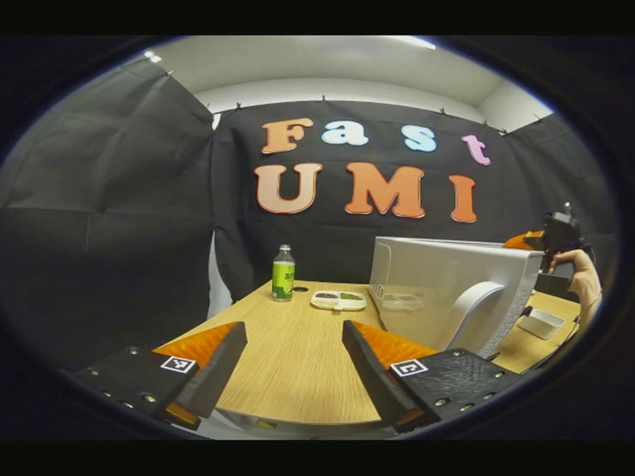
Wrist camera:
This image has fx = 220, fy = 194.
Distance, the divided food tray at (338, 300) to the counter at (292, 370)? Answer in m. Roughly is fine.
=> 0.39m
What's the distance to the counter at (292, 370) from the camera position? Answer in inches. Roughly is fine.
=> 11in
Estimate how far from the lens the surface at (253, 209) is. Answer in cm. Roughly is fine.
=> 106cm
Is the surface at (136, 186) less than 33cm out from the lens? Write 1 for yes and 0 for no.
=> 0
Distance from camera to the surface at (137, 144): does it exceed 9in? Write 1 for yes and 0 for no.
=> 1
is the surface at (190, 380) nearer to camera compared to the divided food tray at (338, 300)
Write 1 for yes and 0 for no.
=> 1
